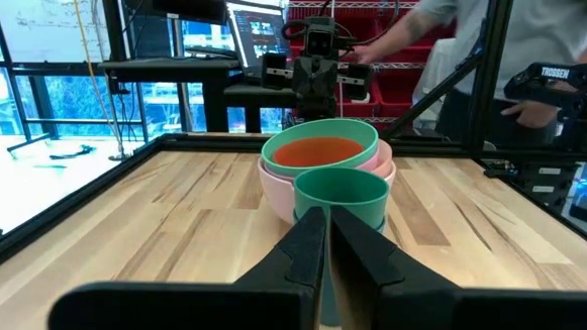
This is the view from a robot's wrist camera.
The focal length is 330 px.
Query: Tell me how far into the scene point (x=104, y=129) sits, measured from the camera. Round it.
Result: Around 133 inches
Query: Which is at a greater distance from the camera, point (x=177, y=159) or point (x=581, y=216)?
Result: Point (x=581, y=216)
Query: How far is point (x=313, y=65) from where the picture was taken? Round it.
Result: Around 21 inches
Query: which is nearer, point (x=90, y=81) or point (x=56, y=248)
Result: Point (x=56, y=248)
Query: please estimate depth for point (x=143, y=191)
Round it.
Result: Around 22 inches
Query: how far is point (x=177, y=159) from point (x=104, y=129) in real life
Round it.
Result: Around 125 inches
